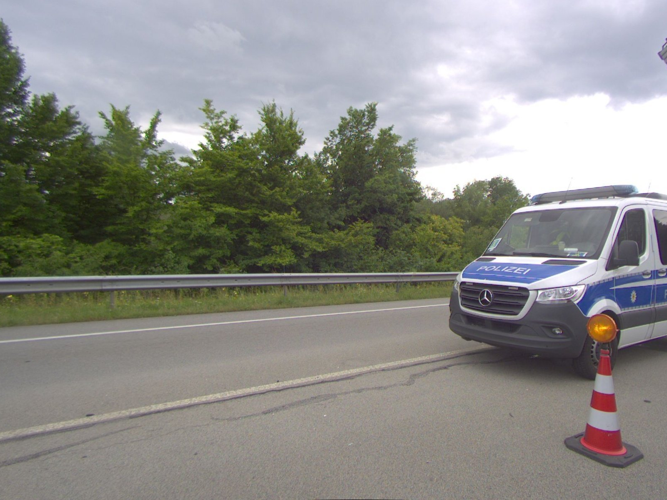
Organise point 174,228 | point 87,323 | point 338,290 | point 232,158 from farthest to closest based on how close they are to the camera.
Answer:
point 232,158, point 174,228, point 338,290, point 87,323

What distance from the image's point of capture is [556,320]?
4.52 metres

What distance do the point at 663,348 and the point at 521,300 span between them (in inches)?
140

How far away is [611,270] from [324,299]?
23.6ft

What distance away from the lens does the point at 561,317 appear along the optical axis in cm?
449

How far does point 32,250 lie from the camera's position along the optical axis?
41.1 feet

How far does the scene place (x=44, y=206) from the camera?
50.6 feet

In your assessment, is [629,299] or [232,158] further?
[232,158]

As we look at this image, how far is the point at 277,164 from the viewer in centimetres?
1771

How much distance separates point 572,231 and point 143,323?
8.22m

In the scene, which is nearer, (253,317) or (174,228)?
(253,317)

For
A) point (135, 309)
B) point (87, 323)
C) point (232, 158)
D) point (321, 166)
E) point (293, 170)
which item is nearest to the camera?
point (87, 323)

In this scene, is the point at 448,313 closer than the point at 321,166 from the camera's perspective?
Yes

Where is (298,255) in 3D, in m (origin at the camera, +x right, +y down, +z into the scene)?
(-1.54, 0.22, 18.69)

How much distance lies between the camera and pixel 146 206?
15.6 meters

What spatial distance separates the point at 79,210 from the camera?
16400 mm

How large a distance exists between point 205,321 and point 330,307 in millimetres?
3011

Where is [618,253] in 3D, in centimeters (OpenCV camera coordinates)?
(352, 5, 484)

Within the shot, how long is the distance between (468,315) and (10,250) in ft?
43.6

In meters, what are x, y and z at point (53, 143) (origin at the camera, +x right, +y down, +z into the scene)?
(-10.03, -3.67, 15.54)

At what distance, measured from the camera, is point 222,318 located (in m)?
8.37

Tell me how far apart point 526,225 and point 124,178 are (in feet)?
42.1

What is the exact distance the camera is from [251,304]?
10016mm
